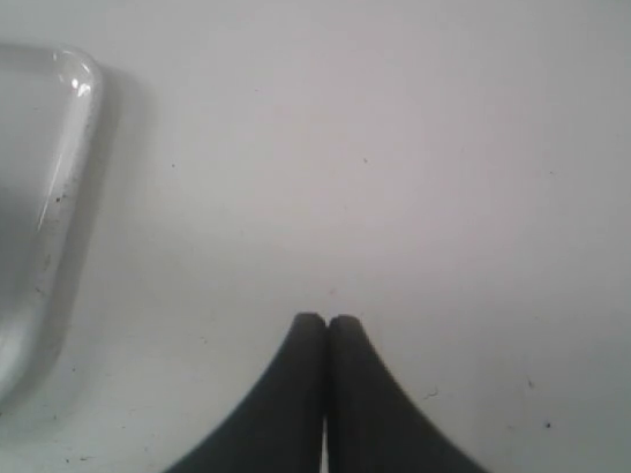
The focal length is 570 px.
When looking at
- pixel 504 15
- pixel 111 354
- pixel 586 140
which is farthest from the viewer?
pixel 504 15

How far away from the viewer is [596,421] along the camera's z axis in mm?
265

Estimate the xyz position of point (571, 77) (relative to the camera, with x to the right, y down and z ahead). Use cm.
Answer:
(16.8, -10.4, 36.8)

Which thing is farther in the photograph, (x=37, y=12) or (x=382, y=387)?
(x=37, y=12)

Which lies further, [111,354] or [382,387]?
[111,354]

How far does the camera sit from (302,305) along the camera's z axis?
0.269m

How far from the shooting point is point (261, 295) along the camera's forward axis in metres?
0.268

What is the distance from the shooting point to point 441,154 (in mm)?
323

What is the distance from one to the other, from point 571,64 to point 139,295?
310 millimetres

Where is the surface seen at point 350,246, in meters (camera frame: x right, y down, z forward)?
(0.017, 0.005, 0.287)

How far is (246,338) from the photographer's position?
258 millimetres

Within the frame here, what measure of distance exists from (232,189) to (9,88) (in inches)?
5.01

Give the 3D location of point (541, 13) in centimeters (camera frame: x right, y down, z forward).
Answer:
(16.0, -15.8, 39.4)

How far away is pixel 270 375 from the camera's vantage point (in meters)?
0.092

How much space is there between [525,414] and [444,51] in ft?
0.737

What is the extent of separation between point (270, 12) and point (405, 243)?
0.575 feet

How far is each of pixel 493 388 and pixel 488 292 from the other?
0.155 ft

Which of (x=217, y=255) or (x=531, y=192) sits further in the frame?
(x=531, y=192)

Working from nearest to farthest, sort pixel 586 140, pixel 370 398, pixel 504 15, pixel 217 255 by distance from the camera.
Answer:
pixel 370 398 → pixel 217 255 → pixel 586 140 → pixel 504 15

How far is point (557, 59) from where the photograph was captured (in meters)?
0.374

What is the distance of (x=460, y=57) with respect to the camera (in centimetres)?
36.2

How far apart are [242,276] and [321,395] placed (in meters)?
0.181

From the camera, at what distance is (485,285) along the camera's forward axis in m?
0.288
